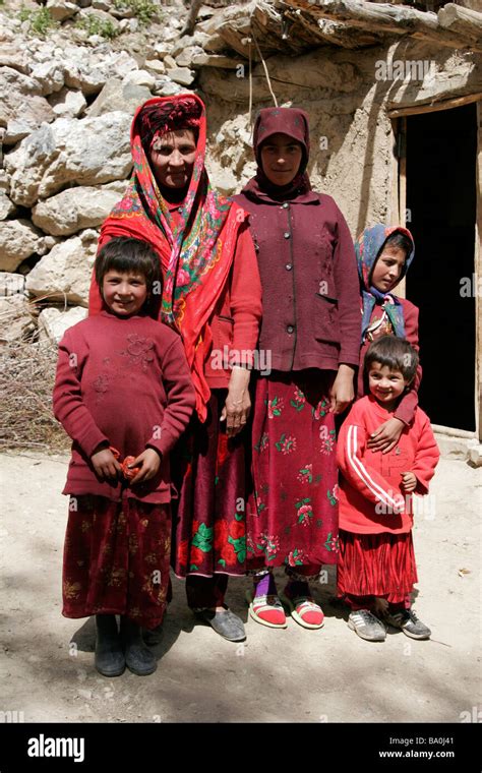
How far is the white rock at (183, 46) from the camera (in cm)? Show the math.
Edges: (170, 53), (193, 37)
True size ≈ 23.1 cm
Apparent size = √((193 − 170)² + (53 − 37)²) = 28 px
Focal length ≈ 700 px
Depth = focal length × true size ÷ apparent size = 700 × 23.1 ÷ 28 = 577.5 cm
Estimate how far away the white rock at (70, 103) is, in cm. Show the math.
Edges: (49, 102), (87, 102)
True size ≈ 32.1 cm
Apparent size = 87 − 49 = 38 px
Depth = focal length × true size ÷ apparent size = 700 × 32.1 ÷ 38 = 591.3 cm
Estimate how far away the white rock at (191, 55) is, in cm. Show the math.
Edges: (198, 46), (179, 66)
True size ≈ 22.0 cm
Apparent size = √((198 − 179)² + (66 − 46)²) = 28 px
Depth = focal length × true size ÷ apparent size = 700 × 22.0 ÷ 28 = 550.0 cm
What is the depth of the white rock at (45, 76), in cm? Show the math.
Edges: (48, 61), (48, 95)
True size ≈ 28.6 cm
Apparent size = 95 − 61 = 34 px
Depth = focal length × true size ÷ apparent size = 700 × 28.6 ÷ 34 = 588.8 cm
